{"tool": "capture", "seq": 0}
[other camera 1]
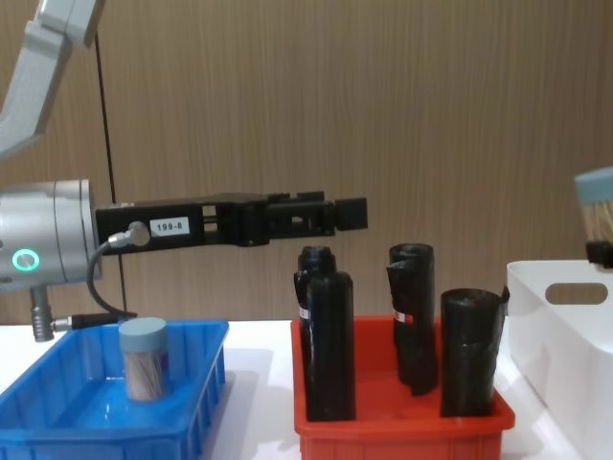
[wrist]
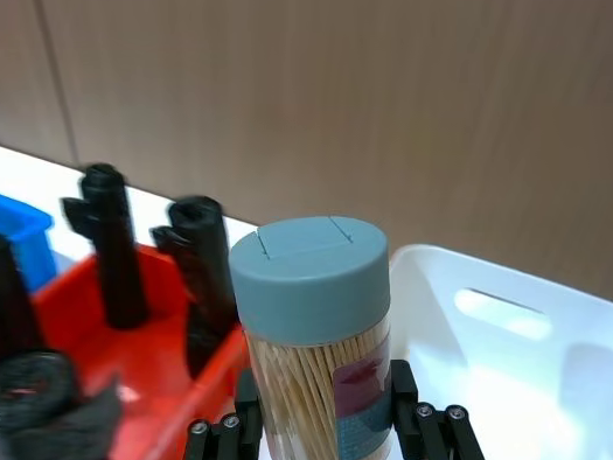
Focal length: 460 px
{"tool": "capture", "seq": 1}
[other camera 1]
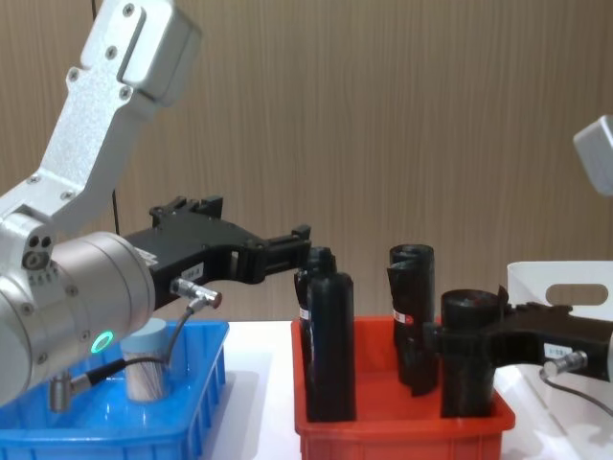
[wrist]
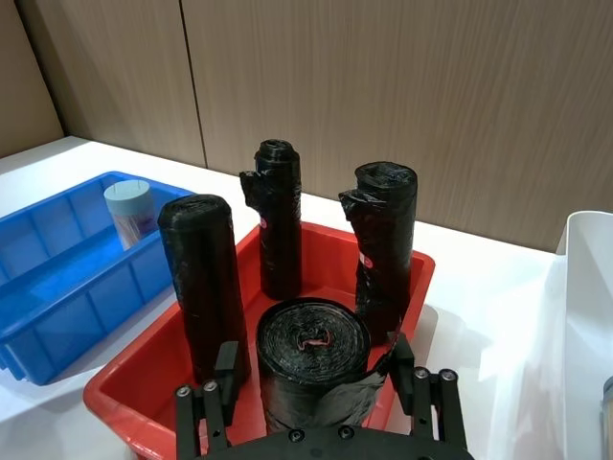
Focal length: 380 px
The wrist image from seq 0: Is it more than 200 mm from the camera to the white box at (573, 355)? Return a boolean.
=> True
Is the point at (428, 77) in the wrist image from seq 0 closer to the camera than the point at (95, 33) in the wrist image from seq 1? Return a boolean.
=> True
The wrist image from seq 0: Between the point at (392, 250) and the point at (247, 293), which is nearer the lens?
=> point at (247, 293)
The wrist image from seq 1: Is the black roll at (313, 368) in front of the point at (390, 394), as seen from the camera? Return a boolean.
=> True
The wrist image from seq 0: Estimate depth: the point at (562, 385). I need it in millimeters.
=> 390
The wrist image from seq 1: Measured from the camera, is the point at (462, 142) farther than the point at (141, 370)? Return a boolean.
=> True
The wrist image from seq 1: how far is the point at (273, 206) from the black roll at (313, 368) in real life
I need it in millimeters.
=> 209
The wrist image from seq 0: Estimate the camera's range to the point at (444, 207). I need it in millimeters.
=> 497
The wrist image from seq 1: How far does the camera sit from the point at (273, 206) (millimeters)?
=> 332
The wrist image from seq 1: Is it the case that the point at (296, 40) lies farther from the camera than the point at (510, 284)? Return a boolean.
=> True
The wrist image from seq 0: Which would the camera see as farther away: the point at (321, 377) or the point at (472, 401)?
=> point at (472, 401)
